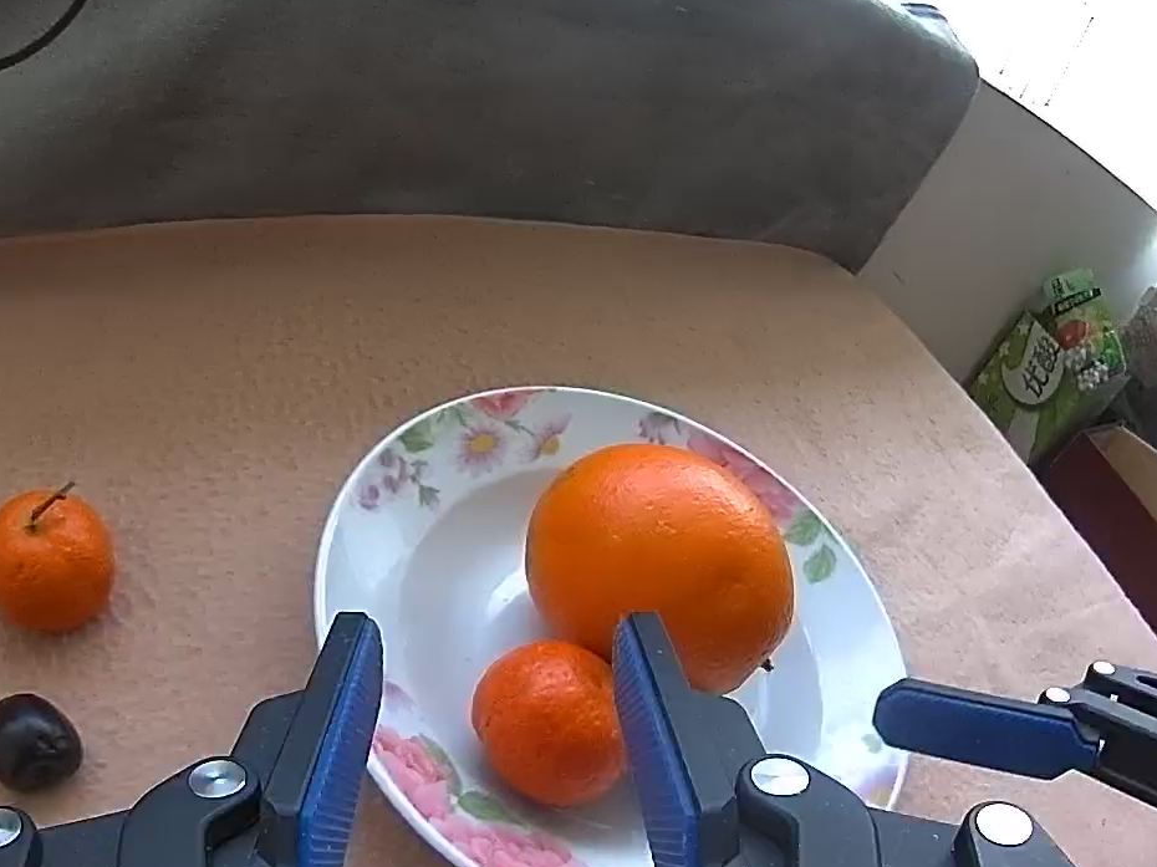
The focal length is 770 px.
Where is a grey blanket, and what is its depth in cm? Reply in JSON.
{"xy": [350, 5], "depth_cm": 24.1}
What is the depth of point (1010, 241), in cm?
58.2
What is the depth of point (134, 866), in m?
0.061
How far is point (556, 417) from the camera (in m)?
0.255
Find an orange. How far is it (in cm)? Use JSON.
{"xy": [633, 528], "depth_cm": 18.1}
